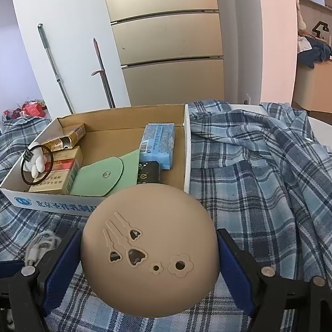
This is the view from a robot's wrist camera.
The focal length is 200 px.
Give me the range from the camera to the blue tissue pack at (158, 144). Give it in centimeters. I'd say 24.9cm.
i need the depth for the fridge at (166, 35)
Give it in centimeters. Its depth is about 81.4cm.
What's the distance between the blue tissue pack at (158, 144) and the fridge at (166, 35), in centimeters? 82.4cm
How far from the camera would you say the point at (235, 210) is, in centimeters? 19.6cm or so.
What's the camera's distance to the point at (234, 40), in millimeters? That's 1222mm.
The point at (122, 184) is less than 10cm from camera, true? Nope.
